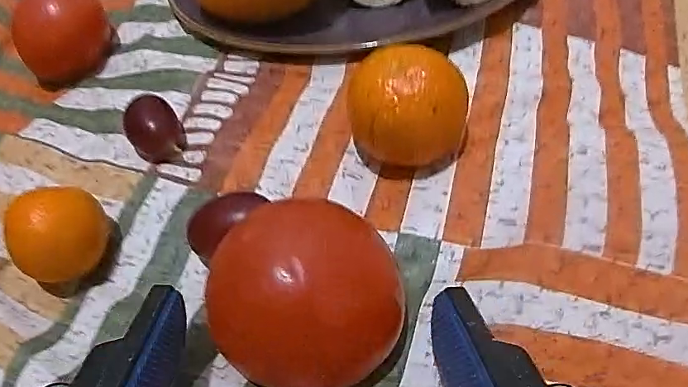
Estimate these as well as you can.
When the red fruit @ (303,289) is moved over to the dark round plate @ (331,27), does it end up farther from the camera or closer to it?
a: closer b: farther
=> b
With the gripper fingers opening to 6 centimeters, is the small orange fruit @ (409,102) too wide to fit between them?
a: Yes b: No
=> b
Using the red fruit @ (303,289) as the anchor, say whether the small orange fruit @ (409,102) is right or left of it in the image.
a: right b: left
=> a
How do I get the small orange fruit @ (409,102) to the location of the dark round plate @ (331,27)? Answer in camera directions: left/right, up/down, forward/back.
a: left 1.8 centimeters, down 4.0 centimeters, forward 6.6 centimeters b: left 1.8 centimeters, up 4.0 centimeters, forward 6.6 centimeters
=> b
The red fruit @ (303,289) is the goal: which vertical direction on screen gets the small orange fruit @ (409,102) there?
a: up b: down
=> b
